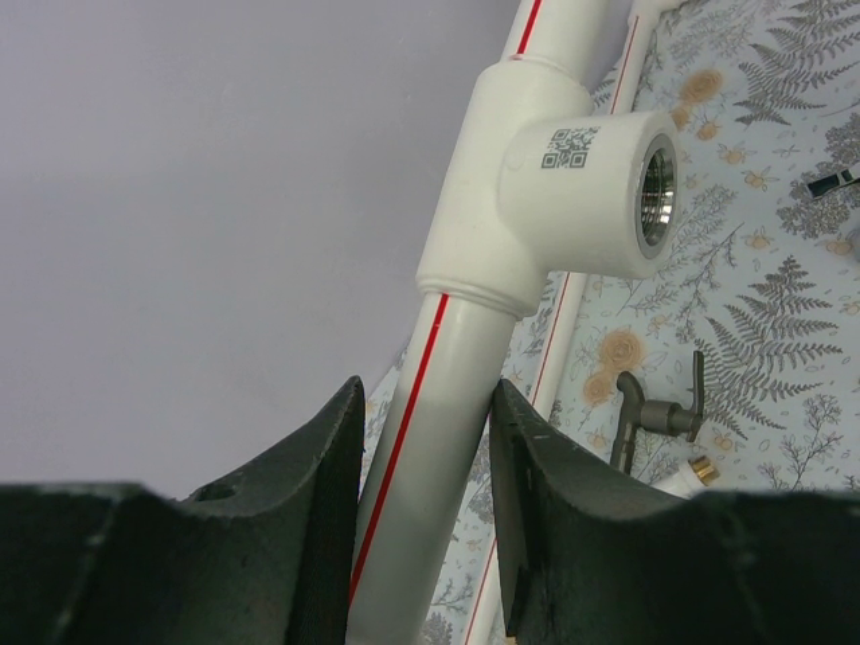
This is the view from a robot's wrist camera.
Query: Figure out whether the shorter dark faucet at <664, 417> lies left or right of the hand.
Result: right
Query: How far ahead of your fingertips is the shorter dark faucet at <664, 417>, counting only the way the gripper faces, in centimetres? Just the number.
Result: 14.3
